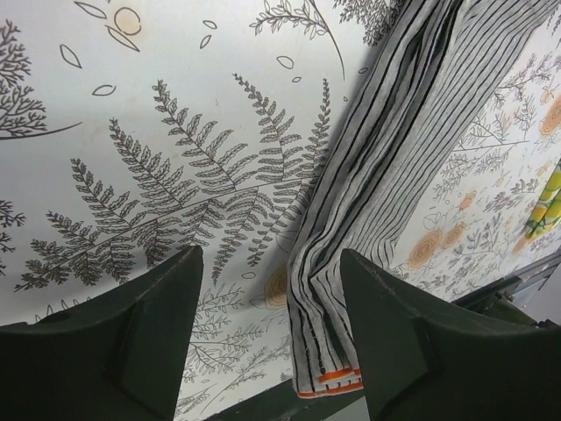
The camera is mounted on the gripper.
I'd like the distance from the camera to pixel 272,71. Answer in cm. 13.3 cm.
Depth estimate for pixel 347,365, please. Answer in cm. 16.7 cm.
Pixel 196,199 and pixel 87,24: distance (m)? 0.071 m.
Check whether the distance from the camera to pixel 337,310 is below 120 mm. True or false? False.
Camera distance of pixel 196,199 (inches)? 5.7 in.
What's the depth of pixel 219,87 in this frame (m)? 0.125 m.
